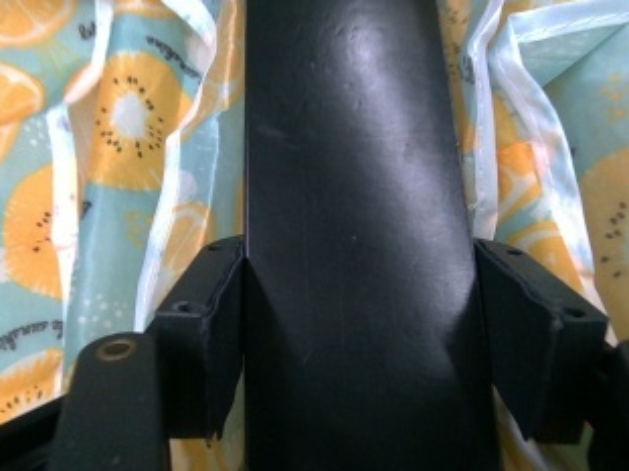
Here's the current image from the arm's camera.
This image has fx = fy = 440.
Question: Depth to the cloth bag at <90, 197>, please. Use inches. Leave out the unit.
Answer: 5.0

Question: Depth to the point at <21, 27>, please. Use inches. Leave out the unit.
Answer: 6.1

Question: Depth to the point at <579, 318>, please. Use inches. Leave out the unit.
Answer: 2.6

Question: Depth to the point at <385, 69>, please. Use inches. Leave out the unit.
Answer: 4.0

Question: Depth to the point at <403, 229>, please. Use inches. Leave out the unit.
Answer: 3.6

